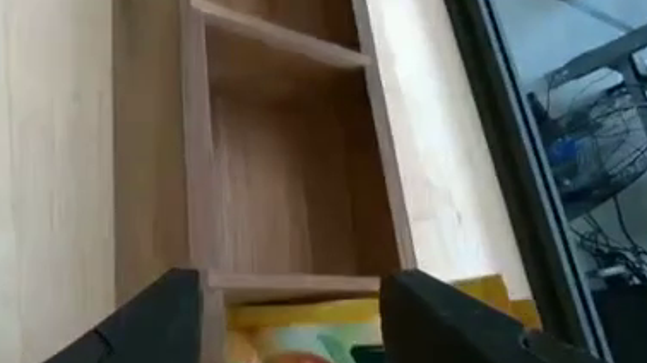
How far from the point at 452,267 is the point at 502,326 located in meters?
0.19

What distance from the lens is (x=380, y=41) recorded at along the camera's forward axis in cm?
29.1

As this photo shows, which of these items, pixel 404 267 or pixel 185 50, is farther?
pixel 404 267

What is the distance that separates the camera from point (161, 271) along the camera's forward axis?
0.445 ft

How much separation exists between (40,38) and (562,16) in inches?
123.29

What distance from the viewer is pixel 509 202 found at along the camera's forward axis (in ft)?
1.03

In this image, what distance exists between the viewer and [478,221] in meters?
0.29

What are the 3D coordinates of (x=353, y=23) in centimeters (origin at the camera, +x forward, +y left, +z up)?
(19.9, -1.0, 5.6)

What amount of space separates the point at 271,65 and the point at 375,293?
0.08 metres

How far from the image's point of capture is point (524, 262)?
1.006ft

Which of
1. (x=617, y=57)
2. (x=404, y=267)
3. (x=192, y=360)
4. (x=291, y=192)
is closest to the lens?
(x=192, y=360)

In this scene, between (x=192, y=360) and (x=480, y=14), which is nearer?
(x=192, y=360)

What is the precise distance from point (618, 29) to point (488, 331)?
3.82 metres

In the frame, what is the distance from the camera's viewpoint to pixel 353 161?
0.628 feet

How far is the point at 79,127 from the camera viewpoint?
6.47 inches

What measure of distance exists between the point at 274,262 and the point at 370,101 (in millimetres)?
62

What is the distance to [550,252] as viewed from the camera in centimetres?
30.3

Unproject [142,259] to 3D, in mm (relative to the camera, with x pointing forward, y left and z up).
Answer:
(145, 49, -21)

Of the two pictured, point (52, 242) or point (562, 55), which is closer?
point (52, 242)

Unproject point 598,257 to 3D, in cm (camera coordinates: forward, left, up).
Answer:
(223.0, -100.5, -28.5)

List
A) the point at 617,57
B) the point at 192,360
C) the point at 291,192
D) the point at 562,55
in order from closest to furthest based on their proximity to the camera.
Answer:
the point at 192,360 < the point at 291,192 < the point at 617,57 < the point at 562,55

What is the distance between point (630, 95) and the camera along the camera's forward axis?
255.6 cm

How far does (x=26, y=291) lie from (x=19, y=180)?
32 mm
